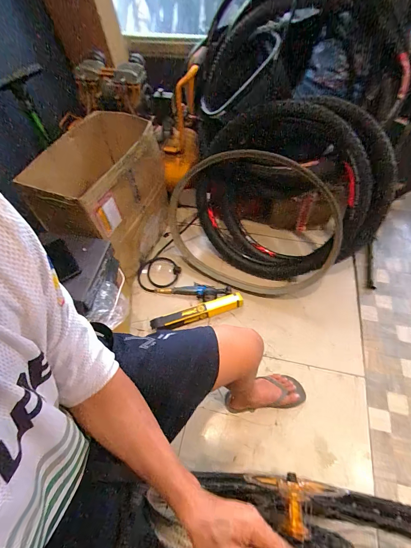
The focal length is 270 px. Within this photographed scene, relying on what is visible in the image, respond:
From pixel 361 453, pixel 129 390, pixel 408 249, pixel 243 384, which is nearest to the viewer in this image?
pixel 129 390

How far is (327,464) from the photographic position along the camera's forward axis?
0.87 metres

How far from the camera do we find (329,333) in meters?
1.08

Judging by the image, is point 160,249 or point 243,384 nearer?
point 243,384

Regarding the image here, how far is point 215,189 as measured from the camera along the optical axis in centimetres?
131.6

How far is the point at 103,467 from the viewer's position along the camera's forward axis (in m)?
0.42

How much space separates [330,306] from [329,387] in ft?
1.02

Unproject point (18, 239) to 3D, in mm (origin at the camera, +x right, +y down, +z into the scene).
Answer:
(-157, -29, 231)

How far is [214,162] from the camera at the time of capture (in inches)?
47.27

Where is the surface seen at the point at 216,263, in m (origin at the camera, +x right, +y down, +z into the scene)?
(0.050, -0.046, 1.257)

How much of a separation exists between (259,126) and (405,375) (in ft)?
3.34

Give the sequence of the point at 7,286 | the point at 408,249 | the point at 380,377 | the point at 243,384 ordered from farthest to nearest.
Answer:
the point at 408,249
the point at 380,377
the point at 243,384
the point at 7,286

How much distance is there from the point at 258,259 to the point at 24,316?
1056 mm

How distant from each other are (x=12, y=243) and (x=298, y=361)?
1.01m

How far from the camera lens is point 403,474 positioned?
847 mm

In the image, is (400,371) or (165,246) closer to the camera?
(400,371)

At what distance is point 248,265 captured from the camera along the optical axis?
1227mm

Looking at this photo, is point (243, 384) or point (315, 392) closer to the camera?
point (243, 384)

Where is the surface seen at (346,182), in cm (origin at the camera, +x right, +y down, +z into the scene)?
(56.6, -36.4, 109.9)

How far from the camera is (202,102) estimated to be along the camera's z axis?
1036 mm

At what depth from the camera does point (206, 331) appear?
1.850ft

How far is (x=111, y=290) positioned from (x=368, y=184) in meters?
1.04

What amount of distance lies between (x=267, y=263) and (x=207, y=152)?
57.3 cm
